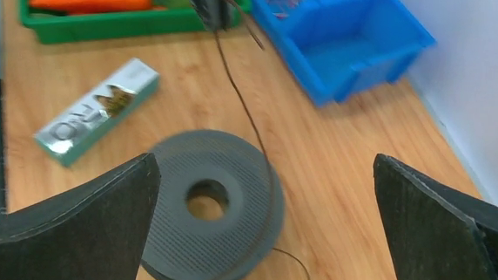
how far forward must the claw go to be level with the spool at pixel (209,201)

16.7 centimetres from the fingertips.

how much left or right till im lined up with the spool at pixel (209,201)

Around 7.8 centimetres to the left.

